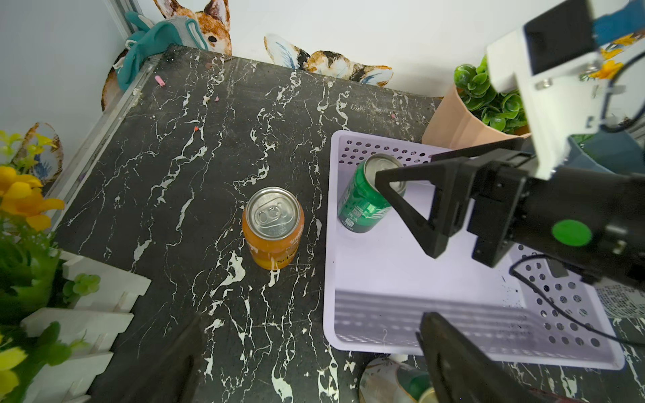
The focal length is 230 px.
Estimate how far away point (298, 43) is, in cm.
48.1
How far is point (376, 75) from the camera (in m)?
0.527
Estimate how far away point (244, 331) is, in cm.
27.3
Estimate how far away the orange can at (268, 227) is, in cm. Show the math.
True size ≈ 5.9 cm
Edges: (242, 219), (301, 237)
Apparent size = √((301 − 242)² + (237 − 219)²) = 62 px
Distance from the camera = focal length × true size / apparent size = 230 × 5.9 / 62 = 21.9 cm
